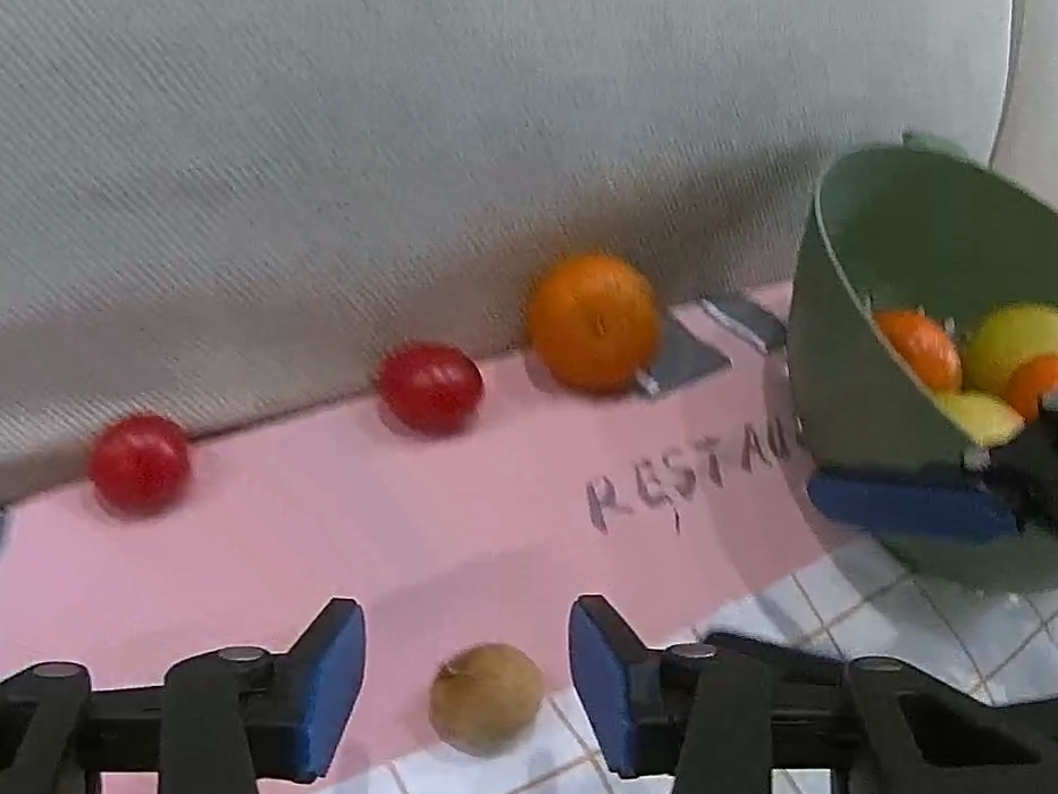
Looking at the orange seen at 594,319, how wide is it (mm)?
To grasp the orange seen at 594,319, the gripper must open about 47 millimetres.
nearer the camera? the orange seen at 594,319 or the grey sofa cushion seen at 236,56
Out of the orange seen at 594,319 and the grey sofa cushion seen at 236,56, closest to the camera is the grey sofa cushion.
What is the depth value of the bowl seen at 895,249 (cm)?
The bowl seen at 895,249 has a depth from the camera of 32.9 centimetres.
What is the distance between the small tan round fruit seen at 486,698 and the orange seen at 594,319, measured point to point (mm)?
Between the small tan round fruit seen at 486,698 and the orange seen at 594,319, the distance is 135 millimetres.
